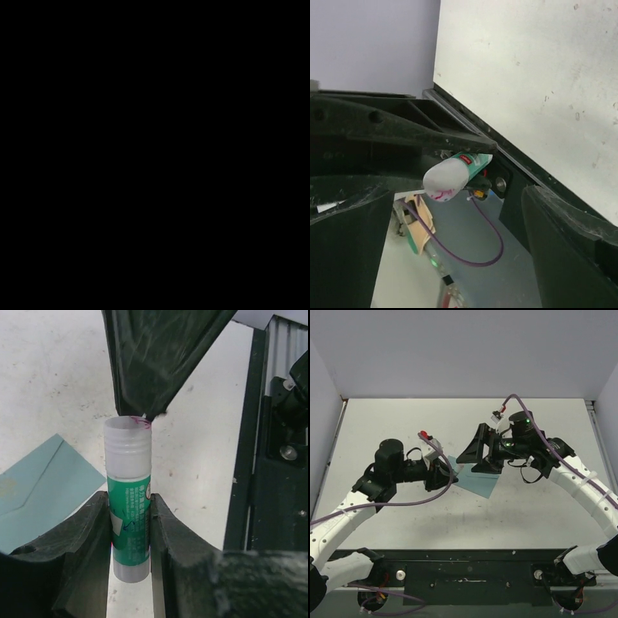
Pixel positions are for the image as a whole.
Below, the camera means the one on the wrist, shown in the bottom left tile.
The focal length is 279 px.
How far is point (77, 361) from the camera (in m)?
0.51
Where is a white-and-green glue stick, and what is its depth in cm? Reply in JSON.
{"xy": [128, 454], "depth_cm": 10.8}
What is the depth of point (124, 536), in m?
0.13
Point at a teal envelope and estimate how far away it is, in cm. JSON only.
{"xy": [19, 502], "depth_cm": 37.5}
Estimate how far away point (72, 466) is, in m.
0.41
